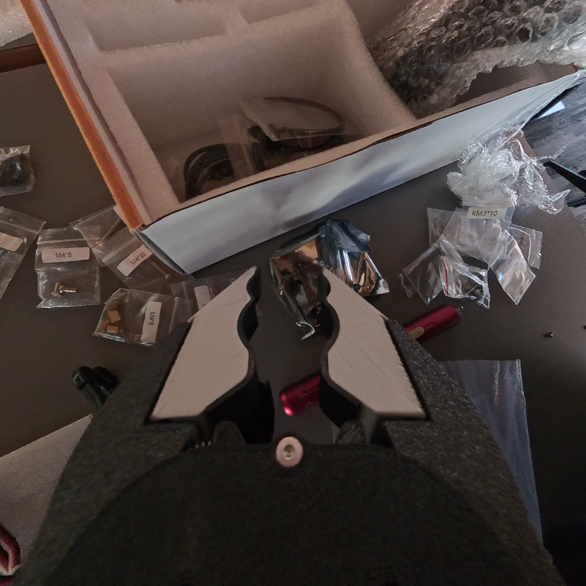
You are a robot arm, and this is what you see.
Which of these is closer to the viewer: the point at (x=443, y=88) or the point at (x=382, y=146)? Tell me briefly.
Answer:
The point at (x=382, y=146), by the look of it.
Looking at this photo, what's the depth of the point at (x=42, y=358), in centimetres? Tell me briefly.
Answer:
It's 17.1 centimeters away.
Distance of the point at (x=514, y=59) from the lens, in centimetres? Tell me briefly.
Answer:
15.0 centimeters from the camera.
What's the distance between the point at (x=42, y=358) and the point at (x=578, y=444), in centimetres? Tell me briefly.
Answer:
About 44.7 centimeters apart.
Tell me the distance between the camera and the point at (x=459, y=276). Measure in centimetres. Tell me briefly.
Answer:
That's 22.4 centimeters.
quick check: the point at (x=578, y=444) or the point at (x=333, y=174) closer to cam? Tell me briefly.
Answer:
The point at (x=333, y=174) is nearer the lens.
